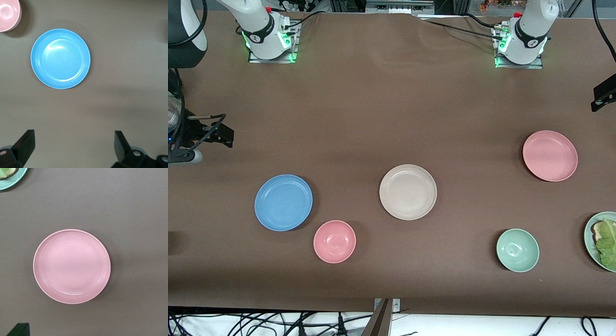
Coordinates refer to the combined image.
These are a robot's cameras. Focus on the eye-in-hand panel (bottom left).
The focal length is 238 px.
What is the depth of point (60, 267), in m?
0.624
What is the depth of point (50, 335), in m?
0.657
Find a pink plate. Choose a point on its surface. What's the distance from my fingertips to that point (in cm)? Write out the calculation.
Where the fingertips would meet: pixel (100, 327), depth ≈ 16.4 cm
Pink plate: pixel (72, 266), depth ≈ 62.4 cm
Forward = object depth − fingertip depth = 62.4 − 16.4 = 46.0 cm
Right of the fingertips ≈ -10.3 cm
Down from the fingertips ≈ 1.2 cm
Distance = √(forward² + right² + down²) = √(46.0² + (-10.3)² + 1.2²) = 47.2 cm
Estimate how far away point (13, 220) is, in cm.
60.7
